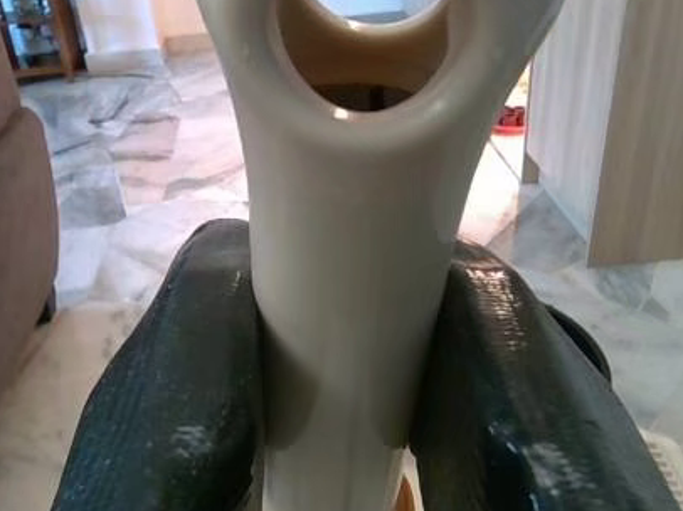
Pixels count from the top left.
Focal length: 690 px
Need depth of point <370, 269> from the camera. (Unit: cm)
That's 6.5 cm.
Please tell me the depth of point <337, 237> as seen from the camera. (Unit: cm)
Maybe 6.3 cm.
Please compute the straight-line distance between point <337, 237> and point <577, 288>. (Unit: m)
Around 1.441 m.
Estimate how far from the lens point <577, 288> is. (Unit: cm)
Maybe 142.4 cm.
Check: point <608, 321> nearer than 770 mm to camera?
No.
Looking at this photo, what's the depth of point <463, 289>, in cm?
I'd say 8.0 cm.
